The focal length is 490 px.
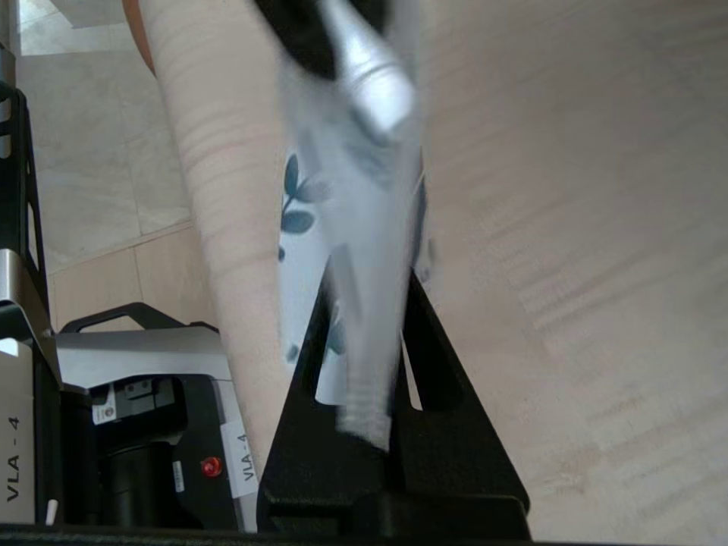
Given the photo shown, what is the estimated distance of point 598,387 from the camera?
7.80 inches

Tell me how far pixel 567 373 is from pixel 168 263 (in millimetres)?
1069

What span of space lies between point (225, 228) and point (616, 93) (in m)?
0.21

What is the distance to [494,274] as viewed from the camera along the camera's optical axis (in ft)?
0.72

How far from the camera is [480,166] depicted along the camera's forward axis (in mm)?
244

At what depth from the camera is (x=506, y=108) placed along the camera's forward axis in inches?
10.14

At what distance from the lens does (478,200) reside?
236mm

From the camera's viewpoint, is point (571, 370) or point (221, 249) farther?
point (221, 249)

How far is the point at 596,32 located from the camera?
10.85 inches

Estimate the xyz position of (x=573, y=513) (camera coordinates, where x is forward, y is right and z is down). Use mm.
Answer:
(180, 75, 86)

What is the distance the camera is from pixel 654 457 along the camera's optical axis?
18.7cm

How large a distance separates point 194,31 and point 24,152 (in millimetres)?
295

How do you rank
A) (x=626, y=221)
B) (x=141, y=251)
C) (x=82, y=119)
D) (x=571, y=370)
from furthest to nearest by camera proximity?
(x=82, y=119) > (x=141, y=251) > (x=626, y=221) > (x=571, y=370)

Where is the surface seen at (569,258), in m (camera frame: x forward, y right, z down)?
(0.222, 0.090, -0.007)

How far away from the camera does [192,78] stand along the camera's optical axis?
29.1 cm

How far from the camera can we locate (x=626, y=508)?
18.0 centimetres

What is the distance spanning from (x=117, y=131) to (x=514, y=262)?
1378 millimetres

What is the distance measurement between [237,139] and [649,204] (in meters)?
0.21

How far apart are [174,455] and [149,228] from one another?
0.66m

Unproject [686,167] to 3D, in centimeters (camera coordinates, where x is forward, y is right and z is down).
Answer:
(23.8, 15.0, -4.9)

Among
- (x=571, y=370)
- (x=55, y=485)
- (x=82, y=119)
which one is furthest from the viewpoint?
(x=82, y=119)

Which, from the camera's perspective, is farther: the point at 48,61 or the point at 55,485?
the point at 48,61

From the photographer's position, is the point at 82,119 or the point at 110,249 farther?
the point at 82,119
